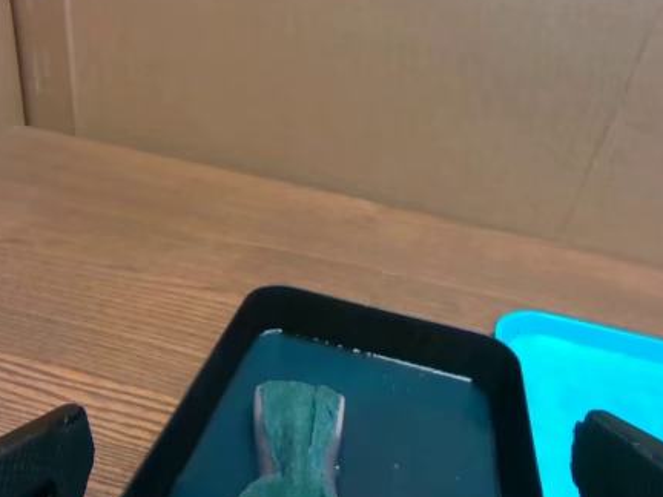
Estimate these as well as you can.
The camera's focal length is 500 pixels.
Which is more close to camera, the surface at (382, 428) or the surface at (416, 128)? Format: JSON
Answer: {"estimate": "surface at (382, 428)"}
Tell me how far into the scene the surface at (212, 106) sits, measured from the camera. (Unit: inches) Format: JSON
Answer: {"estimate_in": 24.7}
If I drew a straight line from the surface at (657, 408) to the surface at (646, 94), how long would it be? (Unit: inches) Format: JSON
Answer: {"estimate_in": 13.1}
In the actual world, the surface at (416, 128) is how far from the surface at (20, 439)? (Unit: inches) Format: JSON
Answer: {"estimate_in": 21.9}
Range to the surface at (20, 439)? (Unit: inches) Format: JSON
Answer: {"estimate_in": 2.9}
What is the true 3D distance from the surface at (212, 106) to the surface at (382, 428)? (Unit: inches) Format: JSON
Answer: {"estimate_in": 18.5}
